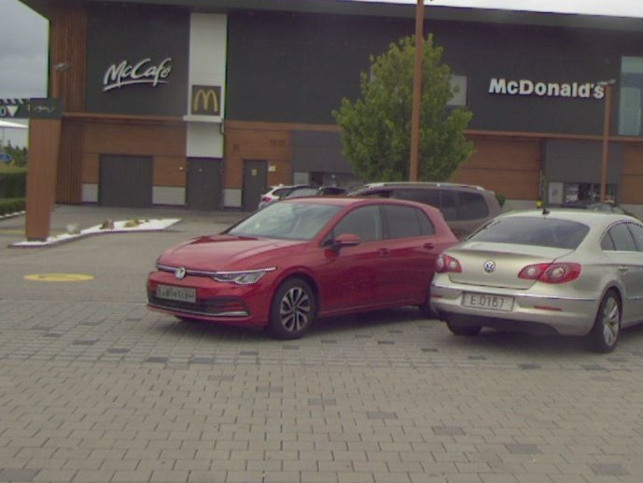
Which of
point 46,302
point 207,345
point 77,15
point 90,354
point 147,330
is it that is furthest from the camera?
point 77,15

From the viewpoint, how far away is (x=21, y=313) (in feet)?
34.5

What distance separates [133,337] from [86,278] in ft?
18.0

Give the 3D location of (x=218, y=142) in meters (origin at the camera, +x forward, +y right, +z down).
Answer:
(42.16, -4.59, -4.33)

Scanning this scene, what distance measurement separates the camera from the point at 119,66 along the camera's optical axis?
136 ft

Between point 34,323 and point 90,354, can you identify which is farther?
point 34,323

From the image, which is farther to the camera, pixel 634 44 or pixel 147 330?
pixel 634 44

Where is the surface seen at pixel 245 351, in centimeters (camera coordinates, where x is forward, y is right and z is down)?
(856, -68, 96)

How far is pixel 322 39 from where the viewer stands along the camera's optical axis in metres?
42.0

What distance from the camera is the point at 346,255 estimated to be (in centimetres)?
1001

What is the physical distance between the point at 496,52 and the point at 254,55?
11.1m

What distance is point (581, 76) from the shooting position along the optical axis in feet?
140

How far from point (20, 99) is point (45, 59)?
21.1 meters

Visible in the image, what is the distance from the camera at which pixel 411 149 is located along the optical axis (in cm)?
2103

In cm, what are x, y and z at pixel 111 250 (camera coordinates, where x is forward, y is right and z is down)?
(2008, -447, 17)

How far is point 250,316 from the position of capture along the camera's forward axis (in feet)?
30.1

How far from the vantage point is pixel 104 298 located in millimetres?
12208

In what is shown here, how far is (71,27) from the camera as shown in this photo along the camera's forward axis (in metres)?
41.5

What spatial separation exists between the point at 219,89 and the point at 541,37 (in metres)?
15.1

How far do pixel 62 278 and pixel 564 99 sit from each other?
33.1 meters

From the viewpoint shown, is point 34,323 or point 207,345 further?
point 34,323

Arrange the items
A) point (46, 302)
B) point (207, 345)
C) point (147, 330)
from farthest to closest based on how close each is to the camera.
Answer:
1. point (46, 302)
2. point (147, 330)
3. point (207, 345)

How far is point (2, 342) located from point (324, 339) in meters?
3.05
